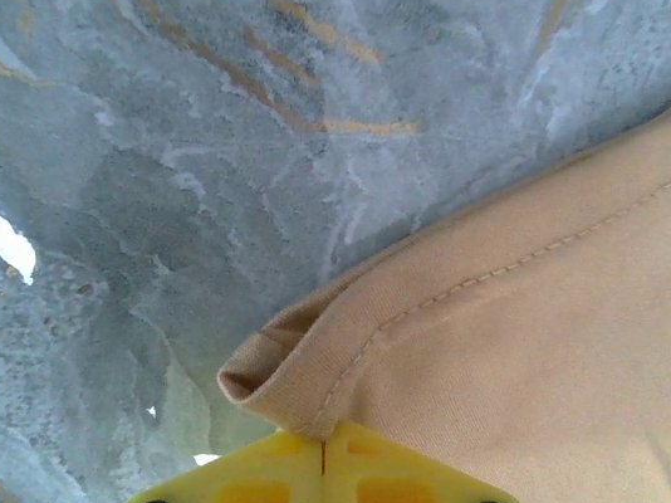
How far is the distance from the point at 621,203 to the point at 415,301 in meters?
0.040

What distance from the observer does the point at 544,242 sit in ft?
0.283

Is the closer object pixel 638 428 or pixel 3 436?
pixel 3 436

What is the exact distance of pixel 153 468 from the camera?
8.8 cm

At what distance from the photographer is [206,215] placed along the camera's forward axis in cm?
7.5

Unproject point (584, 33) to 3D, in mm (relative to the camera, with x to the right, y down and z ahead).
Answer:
(40, -35, 81)

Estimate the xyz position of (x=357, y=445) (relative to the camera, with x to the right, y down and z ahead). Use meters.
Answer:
(0.004, 0.031, 0.079)

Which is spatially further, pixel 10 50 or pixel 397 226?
pixel 397 226

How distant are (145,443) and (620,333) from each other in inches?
3.69

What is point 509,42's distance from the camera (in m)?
0.078

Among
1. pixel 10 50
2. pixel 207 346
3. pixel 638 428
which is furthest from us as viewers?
pixel 638 428

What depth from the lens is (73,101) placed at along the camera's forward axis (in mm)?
65

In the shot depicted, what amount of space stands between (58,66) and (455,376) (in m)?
0.081

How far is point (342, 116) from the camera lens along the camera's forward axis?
7.5 cm

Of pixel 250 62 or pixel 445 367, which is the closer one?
pixel 250 62

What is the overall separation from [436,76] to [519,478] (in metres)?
0.085

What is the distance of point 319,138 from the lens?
0.076 meters

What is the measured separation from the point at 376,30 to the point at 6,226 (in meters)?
0.060

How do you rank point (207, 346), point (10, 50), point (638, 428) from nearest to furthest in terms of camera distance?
point (10, 50)
point (207, 346)
point (638, 428)

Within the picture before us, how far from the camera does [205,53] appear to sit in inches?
2.66

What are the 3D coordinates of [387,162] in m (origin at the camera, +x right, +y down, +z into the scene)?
(0.008, -0.014, 0.080)

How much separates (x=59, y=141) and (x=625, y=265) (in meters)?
0.097

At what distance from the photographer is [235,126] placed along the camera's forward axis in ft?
0.236
